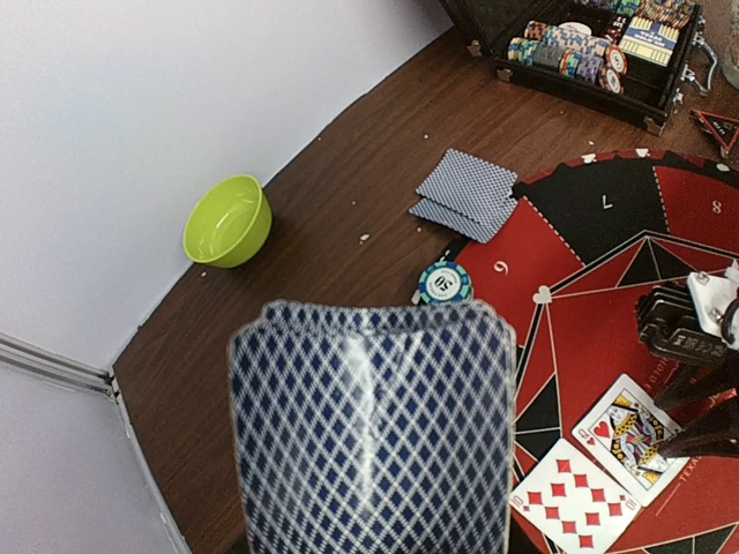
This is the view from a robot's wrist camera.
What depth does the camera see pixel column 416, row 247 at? 354 millimetres.
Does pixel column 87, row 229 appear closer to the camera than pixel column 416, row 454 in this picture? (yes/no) No.
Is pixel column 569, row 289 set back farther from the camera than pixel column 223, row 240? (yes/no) No.
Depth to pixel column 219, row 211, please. 435 millimetres.
